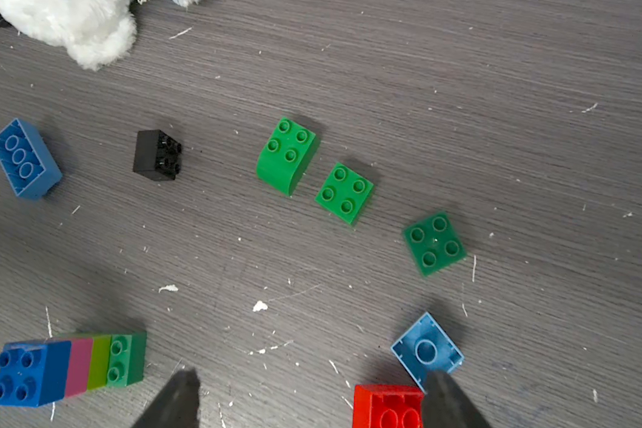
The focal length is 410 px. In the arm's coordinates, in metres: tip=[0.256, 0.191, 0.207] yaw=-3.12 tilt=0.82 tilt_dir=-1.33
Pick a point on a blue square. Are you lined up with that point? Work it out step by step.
Blue square: pixel (426, 350)
Spot straight below the gripper: (386, 336)
Error right in the image ≈ 0.025 m
Error up in the image ≈ -0.006 m
Image right, in the arm's axes = (cos(yaw), sin(yaw)) = (cos(-3.12), sin(-3.12)) = (-1.000, -0.022)
Image up, in the arm's axes = (-sin(yaw), cos(yaw)) = (0.022, -1.000)
Move = error right × image right + error up × image up = 0.025 × (-1.000, -0.022) + (-0.006) × (0.022, -1.000) = (-0.025, 0.005) m
New position = tip + move = (0.256, 0.191) + (-0.025, 0.005) = (0.231, 0.196) m
Distance to move = √((-0.025)² + 0.005²) = 0.025 m
Lined up (within 0.02 m)? 0.025 ≥ 0.02, so no
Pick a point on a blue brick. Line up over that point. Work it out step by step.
Blue brick: pixel (18, 145)
Spot straight below the gripper: (386, 336)
Error right in the image ≈ -0.308 m
Error up in the image ≈ 0.140 m
Image right, in the arm's axes = (cos(yaw), sin(yaw)) = (cos(-3.12), sin(-3.12)) = (-1.000, -0.022)
Image up, in the arm's axes = (-sin(yaw), cos(yaw)) = (0.022, -1.000)
Move = error right × image right + error up × image up = -0.308 × (-1.000, -0.022) + 0.140 × (0.022, -1.000) = (0.311, -0.133) m
New position = tip + move = (0.256, 0.191) + (0.311, -0.133) = (0.567, 0.058) m
Distance to move = √(0.311² + (-0.133)²) = 0.338 m
Lined up already (within 0.02 m)? 0.338 ≥ 0.02, so no
